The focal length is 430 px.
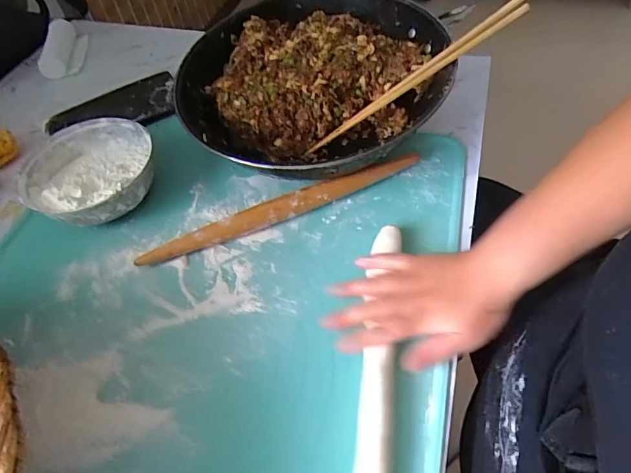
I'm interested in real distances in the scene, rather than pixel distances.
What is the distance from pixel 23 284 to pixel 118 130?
206 mm

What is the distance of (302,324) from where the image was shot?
40.2cm

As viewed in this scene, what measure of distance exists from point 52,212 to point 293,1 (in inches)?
16.04

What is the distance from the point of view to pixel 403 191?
49.2 centimetres

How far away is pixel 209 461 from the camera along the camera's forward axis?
0.344 m

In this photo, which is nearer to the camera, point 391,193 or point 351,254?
point 351,254

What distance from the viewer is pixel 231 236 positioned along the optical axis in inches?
17.93

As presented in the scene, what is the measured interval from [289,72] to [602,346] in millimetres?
428

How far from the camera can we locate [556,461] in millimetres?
255

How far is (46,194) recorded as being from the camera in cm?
45.7

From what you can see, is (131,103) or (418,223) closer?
(418,223)

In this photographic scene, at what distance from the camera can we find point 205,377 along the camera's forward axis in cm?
38.0

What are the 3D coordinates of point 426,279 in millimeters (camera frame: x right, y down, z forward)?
(96, 37, 373)

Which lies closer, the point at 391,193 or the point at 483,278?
the point at 483,278

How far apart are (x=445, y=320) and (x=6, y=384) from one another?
1.015 feet

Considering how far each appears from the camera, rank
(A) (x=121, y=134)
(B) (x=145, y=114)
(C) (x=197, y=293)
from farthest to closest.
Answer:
1. (B) (x=145, y=114)
2. (A) (x=121, y=134)
3. (C) (x=197, y=293)

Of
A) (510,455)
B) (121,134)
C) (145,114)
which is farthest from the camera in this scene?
(145,114)

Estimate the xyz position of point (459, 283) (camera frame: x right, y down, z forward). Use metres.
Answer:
(0.119, 0.038, 0.354)

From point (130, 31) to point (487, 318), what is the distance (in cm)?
74.8

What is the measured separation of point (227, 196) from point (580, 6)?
186.0 centimetres

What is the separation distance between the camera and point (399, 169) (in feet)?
1.624

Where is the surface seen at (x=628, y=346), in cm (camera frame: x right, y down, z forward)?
(13.2, 4.6, 18.3)

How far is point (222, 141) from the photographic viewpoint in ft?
1.694
